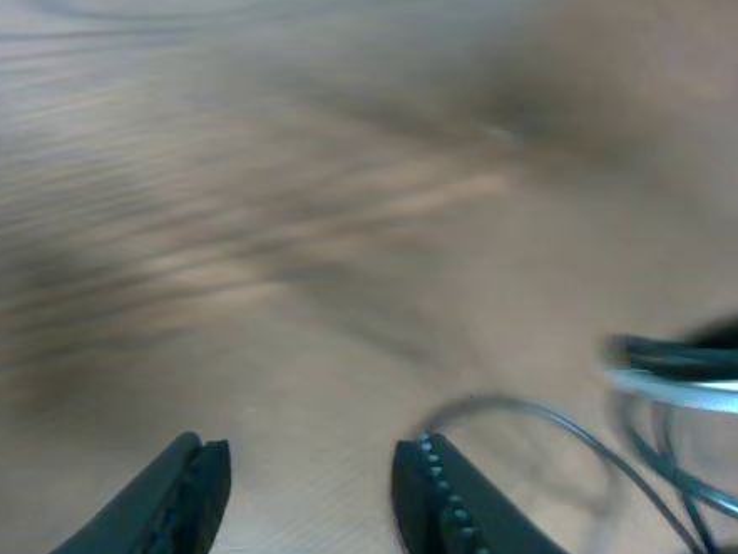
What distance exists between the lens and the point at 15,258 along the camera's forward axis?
255 mm

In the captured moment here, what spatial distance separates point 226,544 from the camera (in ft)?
0.78

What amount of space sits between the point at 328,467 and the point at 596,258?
0.25 meters

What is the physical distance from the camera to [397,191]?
1.207ft

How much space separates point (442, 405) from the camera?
1.014 feet

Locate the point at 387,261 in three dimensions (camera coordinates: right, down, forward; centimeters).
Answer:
(1.0, -0.9, 33.9)

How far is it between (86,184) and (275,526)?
0.20 m

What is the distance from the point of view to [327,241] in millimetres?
329

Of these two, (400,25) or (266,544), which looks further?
(400,25)

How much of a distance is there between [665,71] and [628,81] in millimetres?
64

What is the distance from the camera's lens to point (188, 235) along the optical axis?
0.30m

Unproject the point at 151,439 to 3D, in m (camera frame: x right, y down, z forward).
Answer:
(-0.101, 0.076, 0.244)

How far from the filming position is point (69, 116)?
0.30 m

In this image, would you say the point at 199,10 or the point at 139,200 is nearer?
the point at 139,200

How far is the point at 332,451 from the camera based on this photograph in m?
0.27

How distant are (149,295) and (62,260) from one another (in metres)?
0.05

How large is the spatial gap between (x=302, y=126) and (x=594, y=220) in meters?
0.23

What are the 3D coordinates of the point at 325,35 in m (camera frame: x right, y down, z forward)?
(-0.034, -0.185, 0.413)

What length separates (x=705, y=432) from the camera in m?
0.37

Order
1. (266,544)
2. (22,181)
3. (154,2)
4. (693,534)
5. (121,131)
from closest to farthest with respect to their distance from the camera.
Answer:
(266,544) < (22,181) < (121,131) < (693,534) < (154,2)

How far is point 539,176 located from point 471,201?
0.07m

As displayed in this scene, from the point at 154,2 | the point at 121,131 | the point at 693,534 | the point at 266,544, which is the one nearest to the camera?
the point at 266,544

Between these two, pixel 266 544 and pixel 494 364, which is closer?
pixel 266 544
